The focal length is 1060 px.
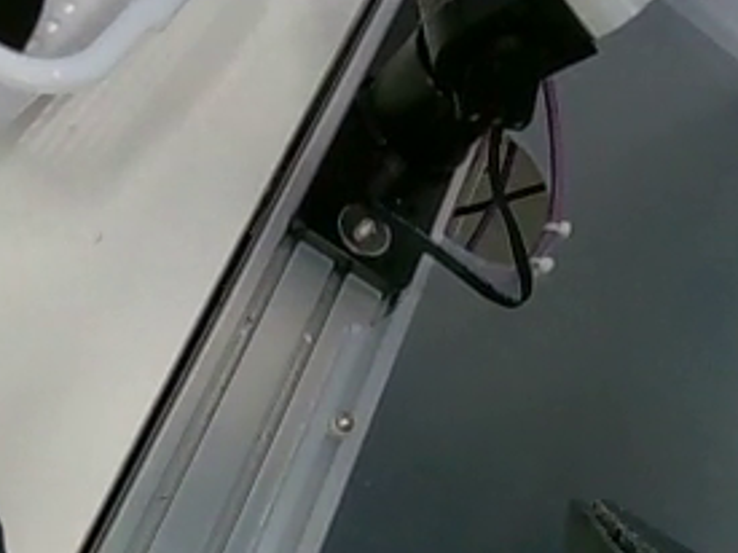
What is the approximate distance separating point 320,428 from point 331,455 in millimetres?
14

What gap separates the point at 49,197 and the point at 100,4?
0.11 m

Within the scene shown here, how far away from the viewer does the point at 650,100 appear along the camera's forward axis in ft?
2.39

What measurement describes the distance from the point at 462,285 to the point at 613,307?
10.6cm

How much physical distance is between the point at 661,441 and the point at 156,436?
29.8cm

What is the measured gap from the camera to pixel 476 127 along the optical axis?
53.9cm

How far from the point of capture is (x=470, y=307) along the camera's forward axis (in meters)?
0.57

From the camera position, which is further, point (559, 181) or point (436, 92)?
point (559, 181)

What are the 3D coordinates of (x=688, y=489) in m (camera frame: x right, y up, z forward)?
(0.180, -0.121, 0.594)

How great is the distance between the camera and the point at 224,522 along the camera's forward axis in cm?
44.8

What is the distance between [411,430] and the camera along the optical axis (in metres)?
0.52

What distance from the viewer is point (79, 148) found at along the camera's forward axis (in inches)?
19.49

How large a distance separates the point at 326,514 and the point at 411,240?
155 millimetres

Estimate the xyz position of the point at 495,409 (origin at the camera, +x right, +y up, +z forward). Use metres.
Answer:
(0.065, -0.070, 0.549)

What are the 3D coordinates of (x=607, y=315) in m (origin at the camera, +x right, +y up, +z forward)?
(0.138, -0.024, 0.621)

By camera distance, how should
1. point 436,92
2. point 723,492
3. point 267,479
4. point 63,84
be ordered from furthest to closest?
1. point 723,492
2. point 436,92
3. point 267,479
4. point 63,84

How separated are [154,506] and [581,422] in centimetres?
24.8

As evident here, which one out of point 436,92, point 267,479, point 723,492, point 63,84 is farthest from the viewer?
point 723,492

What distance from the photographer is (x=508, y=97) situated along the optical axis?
497 mm

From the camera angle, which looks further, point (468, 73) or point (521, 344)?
point (521, 344)

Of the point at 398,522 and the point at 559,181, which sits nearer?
the point at 398,522

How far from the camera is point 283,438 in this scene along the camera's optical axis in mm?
480

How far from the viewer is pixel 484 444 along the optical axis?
536mm
